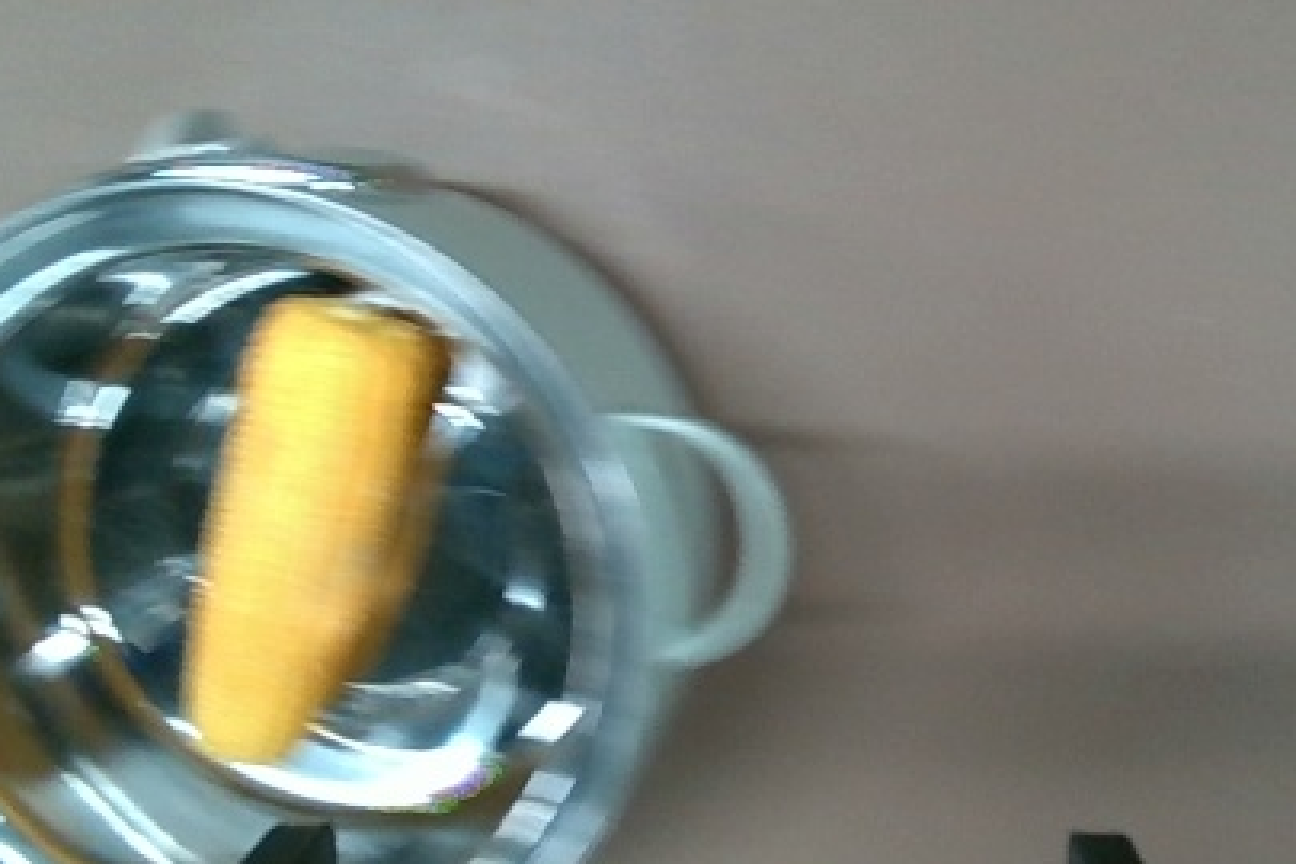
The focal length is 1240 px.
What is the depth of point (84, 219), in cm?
32.2
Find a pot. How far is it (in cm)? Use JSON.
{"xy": [622, 603], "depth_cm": 32.8}
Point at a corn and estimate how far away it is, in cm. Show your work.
Location: (315, 516)
Edge pixels: (256, 762), (370, 309)
Apparent size = √((370 − 256)² + (762 − 309)²) = 467 px
True size ≈ 14.7 cm
Depth = focal length × true size / apparent size = 1240 × 14.7 / 467 = 39.0 cm
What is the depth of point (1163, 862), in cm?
46.9
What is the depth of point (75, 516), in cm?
39.1
